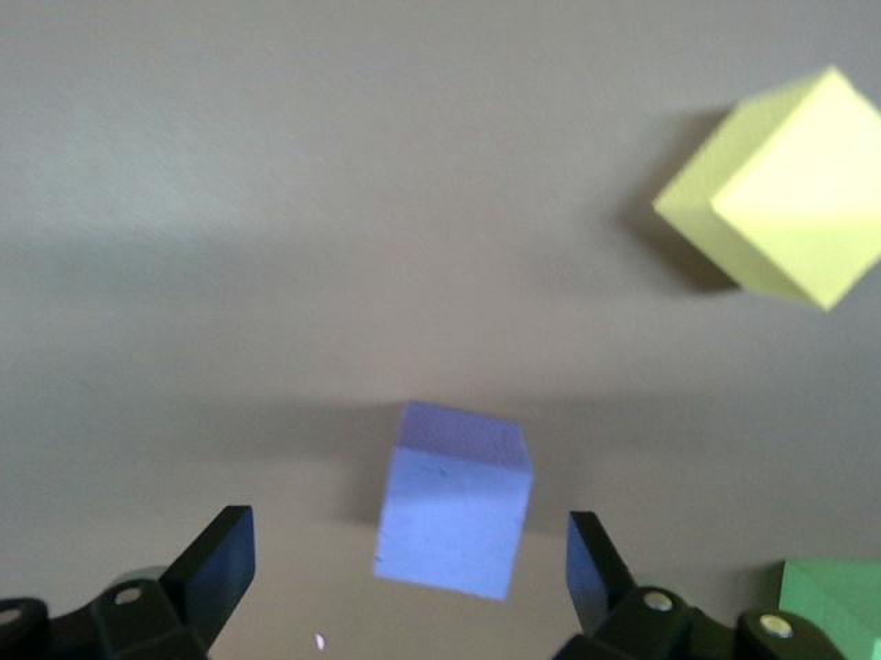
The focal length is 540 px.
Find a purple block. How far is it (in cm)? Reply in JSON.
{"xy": [460, 475], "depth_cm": 22.2}
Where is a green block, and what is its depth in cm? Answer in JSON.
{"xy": [836, 594], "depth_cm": 26.3}
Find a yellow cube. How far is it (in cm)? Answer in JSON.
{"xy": [778, 195], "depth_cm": 18.9}
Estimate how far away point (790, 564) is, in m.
0.289
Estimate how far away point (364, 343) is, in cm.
27.1
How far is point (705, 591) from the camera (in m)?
0.297
